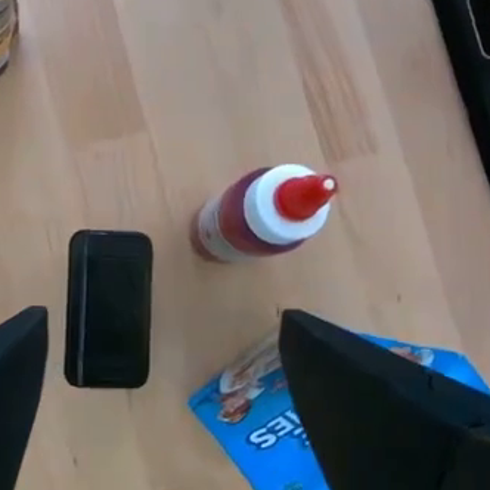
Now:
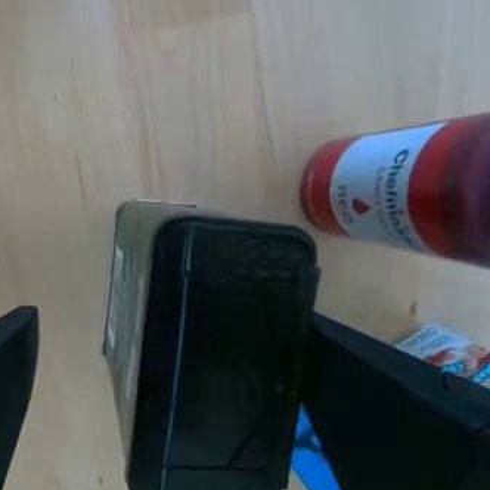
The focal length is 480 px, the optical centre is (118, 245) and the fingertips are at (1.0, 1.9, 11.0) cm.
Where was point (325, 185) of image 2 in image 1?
[197, 229]
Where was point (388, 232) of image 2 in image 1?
[221, 245]
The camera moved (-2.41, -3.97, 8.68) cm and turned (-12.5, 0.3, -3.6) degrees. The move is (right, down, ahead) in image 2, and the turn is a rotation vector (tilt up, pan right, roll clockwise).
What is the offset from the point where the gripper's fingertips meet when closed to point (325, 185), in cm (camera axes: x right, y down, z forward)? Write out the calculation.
In image 1: (197, 229)
Lens distortion: small
With the camera's turn undone = (197, 229) rotated by (12.5, -0.3, 3.6) degrees = (201, 127)
Disparity in x = 201 − 325 = -124 px
Pixels from centre = 201 − 118 = 83 px
Depth = (focal length × move right − pixels from centre × move ahead) / disparity = (480 × (-2.41) − 83 × 8.68) / (-124) = (-1156.8 − 720.44) / (-124) = -1877.24 / (-124) = 15.1 cm
Right of the camera = (x − centre x) × depth / focal length = (325 − 118) × 15.1 / 480 = 6.5 cm
Down from the camera = (y − centre y) × depth / focal length = (185 − 245) × 15.1 / 480 = -1.9 cm
From the fingertips = (right, down, depth) − fingertips = (6.5, -1.9, 15.1) − (1.0, 1.9, 11.0) = (5.5, -3.8, 4.1) cm
Would closing now pinch that exact spot? no
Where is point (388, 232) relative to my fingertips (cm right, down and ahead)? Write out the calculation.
In image 1: (221, 245)
Lens distortion: small
With the camera's turn undone = (221, 245) rotated by (12.5, -0.3, 3.6) degrees = (224, 145)
Disparity in x = 224 − 388 = -164 px
Pixels from centre = 224 − 118 = 106 px
Depth = (focal length × move right − pixels from centre × move ahead) / disparity = (480 × (-2.41) − 106 × 8.68) / (-164) = (-1156.8 − 920.08) / (-164) = -2076.88 / (-164) = 12.7 cm
Right of the camera = (x − centre x) × depth / focal length = (388 − 118) × 12.7 / 480 = 7.1 cm
Down from the camera = (y − centre y) × depth / focal length = (232 − 245) × 12.7 / 480 = -0.3 cm
From the fingertips = (right, down, depth) − fingertips = (7.1, -0.3, 12.7) − (1.0, 1.9, 11.0) = (6.1, -2.2, 1.7) cm
Would closing now pinch that exact spot? no
